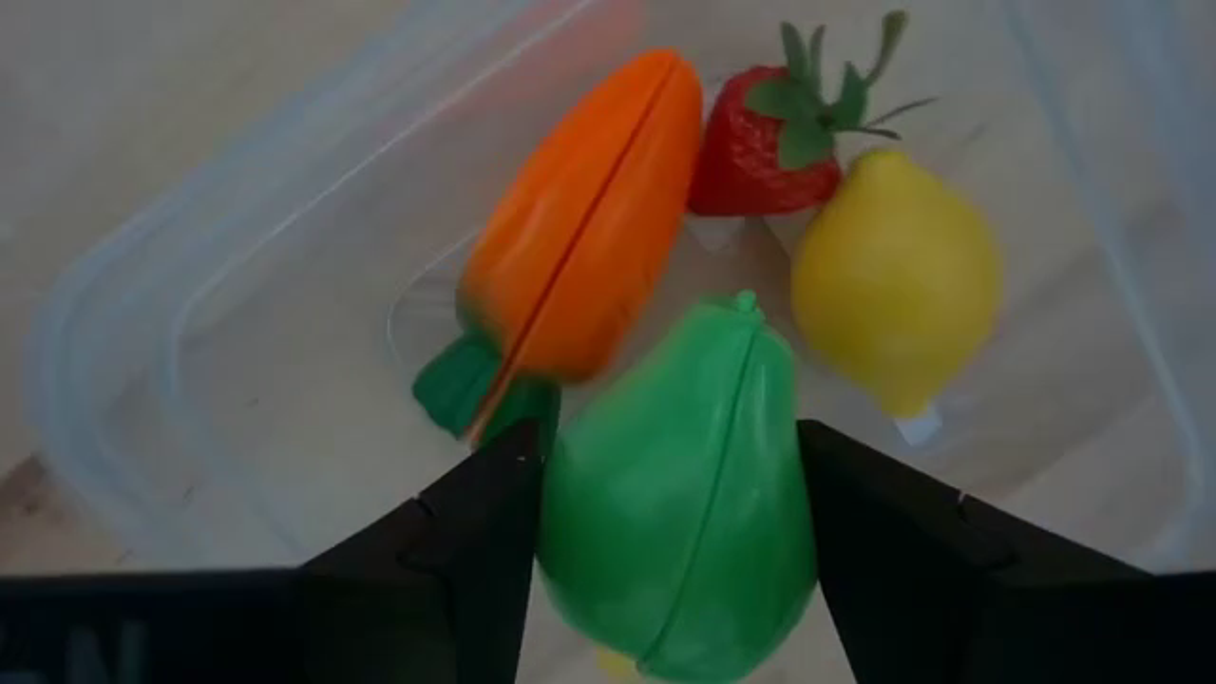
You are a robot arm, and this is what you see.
I need the width of the carrot near x=572, y=219. Reply in plain English. Somewhere near 3.6 cm.
In the real world, how long is the carrot near x=572, y=219? Reply in plain English. I make the carrot near x=572, y=219 about 8.6 cm.
Which is farther away in this picture, the green round fruit near x=675, y=496 or the red strawberry near x=779, y=141? Reply in plain English. I think the red strawberry.
What's the range from the camera to the carrot near x=572, y=219? Reply in plain English. Maybe 11.9 cm.
